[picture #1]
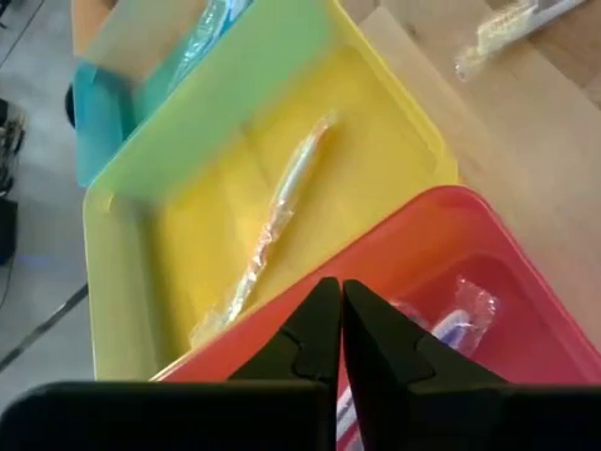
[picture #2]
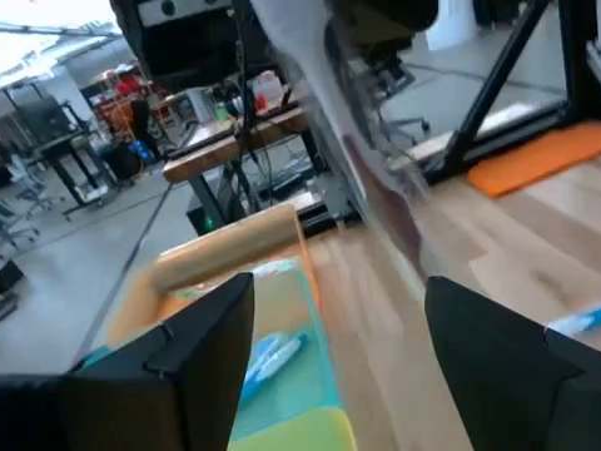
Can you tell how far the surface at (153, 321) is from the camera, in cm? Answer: 56.3 centimeters
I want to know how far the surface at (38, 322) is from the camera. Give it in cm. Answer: 285.8 centimeters
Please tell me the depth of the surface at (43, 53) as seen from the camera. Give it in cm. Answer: 460.6 centimeters
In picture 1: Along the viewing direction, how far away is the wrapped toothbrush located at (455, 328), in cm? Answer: 19.0 centimeters
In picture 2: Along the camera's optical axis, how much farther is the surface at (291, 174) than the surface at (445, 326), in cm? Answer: 271.5 centimeters
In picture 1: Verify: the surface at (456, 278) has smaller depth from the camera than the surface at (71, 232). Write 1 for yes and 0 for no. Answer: 1
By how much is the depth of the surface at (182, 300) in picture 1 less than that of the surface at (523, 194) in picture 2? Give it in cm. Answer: 17.8 centimeters
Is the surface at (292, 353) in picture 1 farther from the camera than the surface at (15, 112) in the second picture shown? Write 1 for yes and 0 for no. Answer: 0
